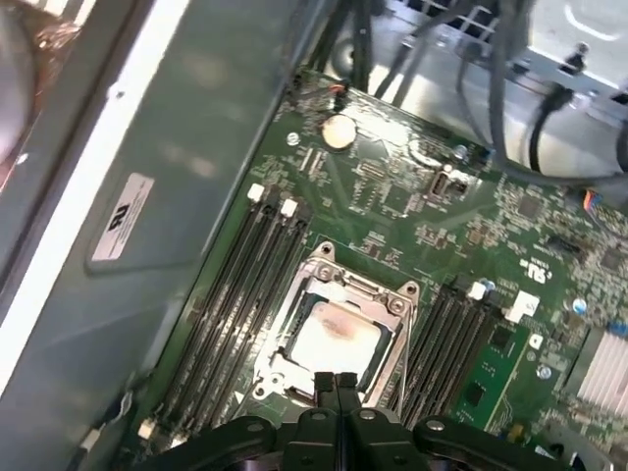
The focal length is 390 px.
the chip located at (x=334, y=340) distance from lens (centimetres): 22.4
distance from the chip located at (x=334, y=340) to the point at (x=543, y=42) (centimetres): 17.2
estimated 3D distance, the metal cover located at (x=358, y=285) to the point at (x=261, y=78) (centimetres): 12.3
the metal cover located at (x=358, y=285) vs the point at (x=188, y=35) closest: point at (x=188, y=35)
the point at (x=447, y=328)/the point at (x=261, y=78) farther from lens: point at (x=447, y=328)
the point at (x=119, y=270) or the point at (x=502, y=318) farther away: point at (x=502, y=318)
